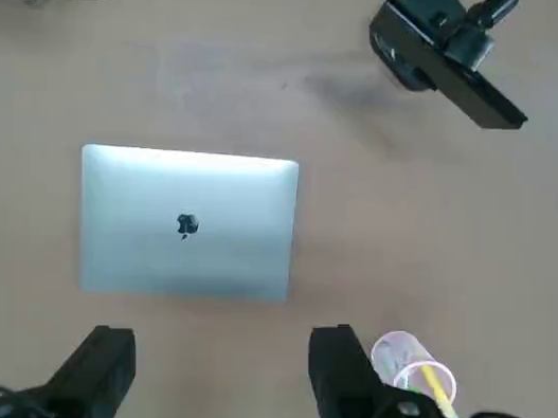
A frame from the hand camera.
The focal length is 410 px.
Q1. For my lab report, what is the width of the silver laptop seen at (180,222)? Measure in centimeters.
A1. 21

